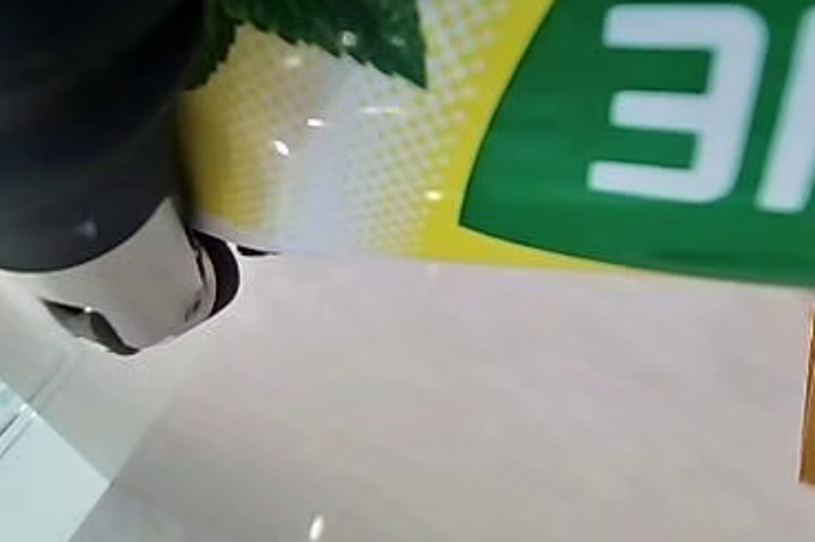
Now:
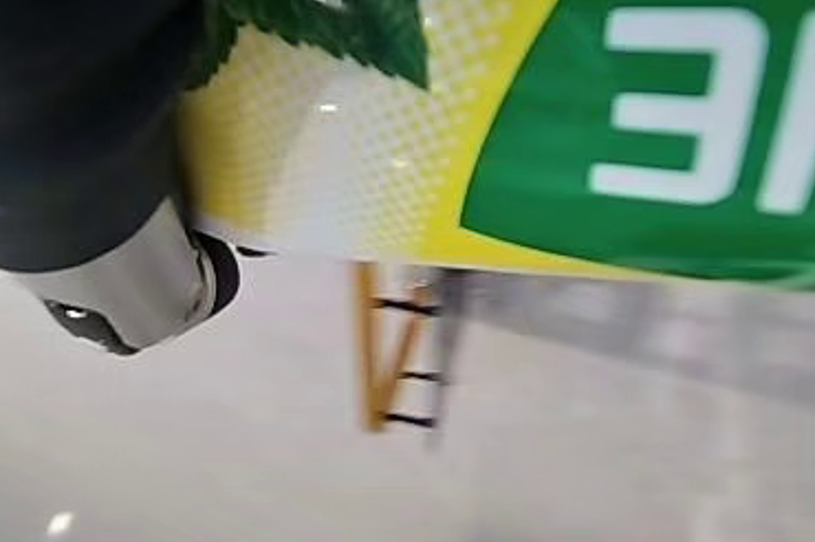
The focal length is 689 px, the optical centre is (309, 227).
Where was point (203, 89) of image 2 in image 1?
on the gripper
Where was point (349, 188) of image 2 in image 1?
moved
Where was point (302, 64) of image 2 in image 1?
moved
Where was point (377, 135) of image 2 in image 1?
moved
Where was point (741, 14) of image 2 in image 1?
on the gripper
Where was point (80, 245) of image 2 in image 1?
on the gripper
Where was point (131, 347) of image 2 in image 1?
on the gripper
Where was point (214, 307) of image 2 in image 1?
on the gripper
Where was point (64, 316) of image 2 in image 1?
on the gripper
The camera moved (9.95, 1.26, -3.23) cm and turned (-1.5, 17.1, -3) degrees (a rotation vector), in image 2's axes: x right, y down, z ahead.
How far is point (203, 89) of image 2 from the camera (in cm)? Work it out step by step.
Same point in image 1: it moves with the camera, so can't triangulate
Estimated depth ≈ 8.5 cm
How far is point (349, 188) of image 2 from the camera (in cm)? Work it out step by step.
Same point in image 1: it moved, so can't triangulate
Estimated depth ≈ 9.1 cm
